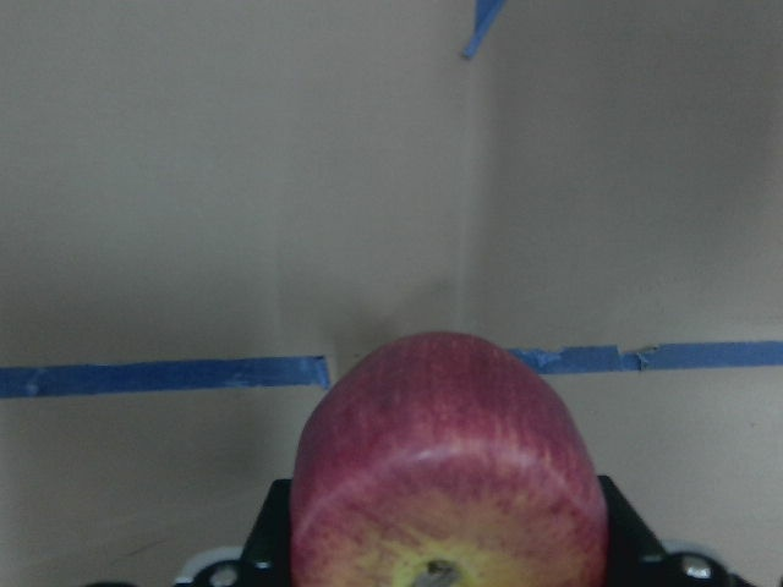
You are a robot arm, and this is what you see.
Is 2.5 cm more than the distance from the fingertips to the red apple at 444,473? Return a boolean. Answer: False
